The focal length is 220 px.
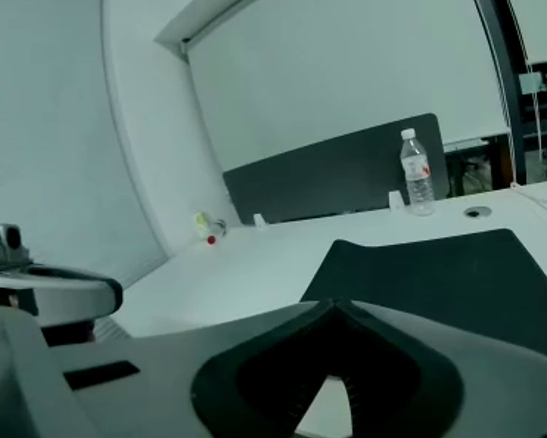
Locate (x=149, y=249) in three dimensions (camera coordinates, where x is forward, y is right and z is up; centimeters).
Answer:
(94.0, -52.2, -13.5)

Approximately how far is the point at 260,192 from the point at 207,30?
0.862m

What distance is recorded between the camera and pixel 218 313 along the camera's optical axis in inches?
18.48

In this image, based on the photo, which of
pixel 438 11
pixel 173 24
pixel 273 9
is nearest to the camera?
pixel 438 11

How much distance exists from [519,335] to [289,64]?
3.256 ft

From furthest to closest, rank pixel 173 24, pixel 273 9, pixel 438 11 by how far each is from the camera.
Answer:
pixel 173 24 > pixel 273 9 > pixel 438 11

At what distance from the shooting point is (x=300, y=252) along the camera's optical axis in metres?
0.586

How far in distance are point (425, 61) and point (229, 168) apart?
981 mm

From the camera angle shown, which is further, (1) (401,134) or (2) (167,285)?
(2) (167,285)

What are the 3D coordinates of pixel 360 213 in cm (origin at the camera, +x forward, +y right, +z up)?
(67.6, 27.4, 1.5)

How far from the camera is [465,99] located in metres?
0.481

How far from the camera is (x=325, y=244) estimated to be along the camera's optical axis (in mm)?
576

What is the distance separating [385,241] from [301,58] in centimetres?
73.2

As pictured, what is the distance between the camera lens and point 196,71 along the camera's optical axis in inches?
40.00

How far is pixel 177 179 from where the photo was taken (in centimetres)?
104.0

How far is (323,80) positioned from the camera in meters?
0.715

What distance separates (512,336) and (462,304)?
8.3 centimetres

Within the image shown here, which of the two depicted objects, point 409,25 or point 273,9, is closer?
point 409,25

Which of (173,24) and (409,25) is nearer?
(409,25)

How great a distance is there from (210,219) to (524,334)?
118.4 cm

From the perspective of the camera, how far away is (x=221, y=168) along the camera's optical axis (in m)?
1.167

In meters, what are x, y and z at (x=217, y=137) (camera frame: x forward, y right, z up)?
(1.100, -0.293, 0.396)

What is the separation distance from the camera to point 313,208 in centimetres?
75.6
